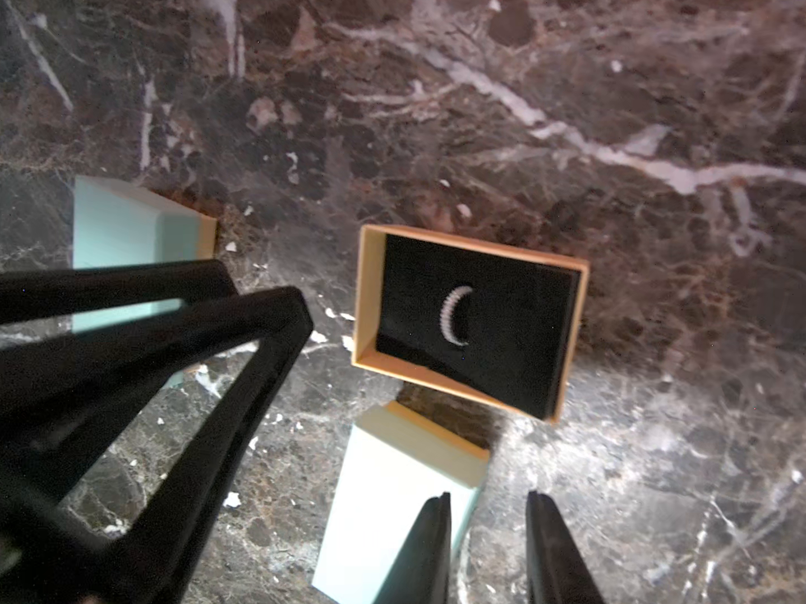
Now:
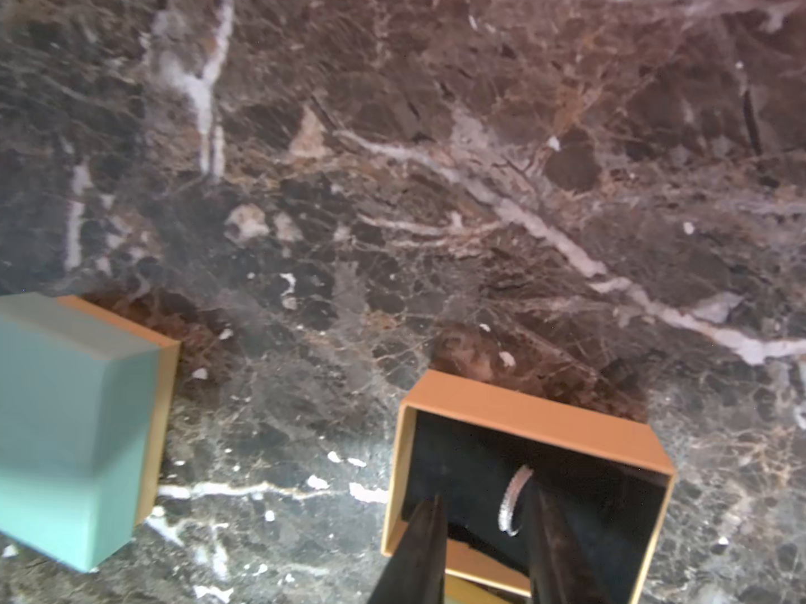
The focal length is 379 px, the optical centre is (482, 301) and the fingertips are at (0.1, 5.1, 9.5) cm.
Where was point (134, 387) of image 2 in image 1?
[181, 241]
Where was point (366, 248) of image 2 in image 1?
[349, 123]
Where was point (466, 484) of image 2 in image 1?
[425, 311]
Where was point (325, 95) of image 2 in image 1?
out of view
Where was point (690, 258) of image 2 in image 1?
[619, 95]
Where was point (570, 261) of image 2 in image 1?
[513, 112]
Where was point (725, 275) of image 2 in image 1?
[653, 107]
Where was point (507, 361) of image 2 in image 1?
[464, 212]
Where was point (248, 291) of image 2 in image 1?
[264, 172]
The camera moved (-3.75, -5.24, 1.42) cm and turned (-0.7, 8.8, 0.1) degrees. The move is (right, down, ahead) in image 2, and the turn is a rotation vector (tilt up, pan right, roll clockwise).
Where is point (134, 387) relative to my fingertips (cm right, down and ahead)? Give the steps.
Same point in image 1: (181, 241)
Lens distortion: small
Corrected for the turn = (181, 241) rotated by (0.7, -8.8, -0.1) degrees = (71, 227)
Shift in y = 227 - 387 = -160 px
Pixels from centre = 227 - 301 = -74 px
Depth = (focal length * move down - pixels from centre * move ahead) / shift = (379 * (-5.24) - (-74) * 1.42) / (-160) = (-1985.96 - (-105.08)) / (-160) = -1880.88 / (-160) = 11.8 cm
Right of the camera: about -10.9 cm
Down from the camera: about 2.5 cm
Offset = (right, down, depth) - fingertips = (-10.9, 2.5, 11.8) - (0.1, 5.1, 9.5) = (-11.0, -2.6, 2.3) cm
Would the fingertips close on that exact spot? no
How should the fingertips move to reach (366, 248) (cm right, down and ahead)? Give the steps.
Same point in image 1: (349, 123)
Lens distortion: small
Corrected for the turn = (349, 123) rotated by (0.7, -8.8, -0.1) degrees = (278, 105)
Shift in y = 105 - 248 = -143 px
Pixels from centre = 105 - 301 = -196 px
Depth = (focal length * move down - pixels from centre * move ahead) / shift = (379 * (-5.24) - (-196) * 1.42) / (-143) = (-1985.96 - (-278.32)) / (-143) = -1707.64 / (-143) = 11.9 cm
Right of the camera = (x - centre x) * depth / focal length = (366 - 482) * 11.9 / 379 = -3.6 cm
Down from the camera = (y - centre y) * depth / focal length = (248 - 301) * 11.9 / 379 = -1.7 cm
Offset = (right, down, depth) - fingertips = (-3.6, -1.7, 11.9) - (0.1, 5.1, 9.5) = (-3.7, -6.8, 2.4) cm
Would the fingertips close on that exact spot? no
